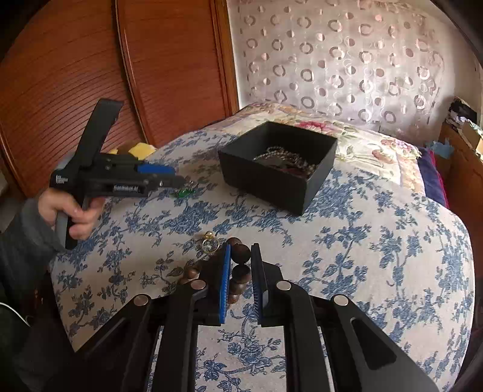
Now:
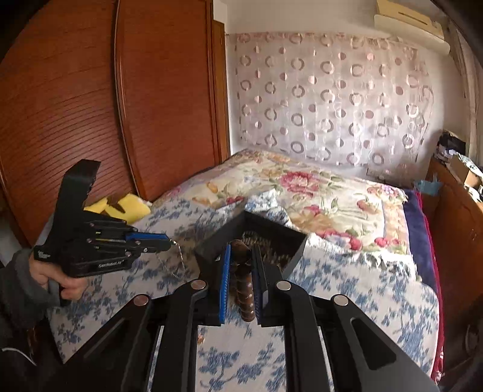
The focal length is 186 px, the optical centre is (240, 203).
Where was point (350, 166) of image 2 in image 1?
[361, 122]
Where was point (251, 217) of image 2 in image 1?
[276, 128]
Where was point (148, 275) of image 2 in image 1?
[164, 195]
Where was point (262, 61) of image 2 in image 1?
[267, 20]
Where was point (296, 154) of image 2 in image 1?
[307, 109]
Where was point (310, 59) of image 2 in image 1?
[317, 17]
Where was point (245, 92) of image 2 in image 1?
[252, 50]
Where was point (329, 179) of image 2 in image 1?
[342, 129]
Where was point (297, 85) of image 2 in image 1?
[304, 42]
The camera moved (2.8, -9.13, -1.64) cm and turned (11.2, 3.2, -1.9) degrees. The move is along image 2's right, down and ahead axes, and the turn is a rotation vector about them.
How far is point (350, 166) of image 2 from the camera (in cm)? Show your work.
In image 1: (361, 122)
Lens distortion: too large to triangulate
Estimated depth ≈ 174.5 cm
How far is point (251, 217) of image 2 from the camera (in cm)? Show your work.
In image 1: (276, 128)
Lens distortion: too large to triangulate
Estimated depth ≈ 33.3 cm
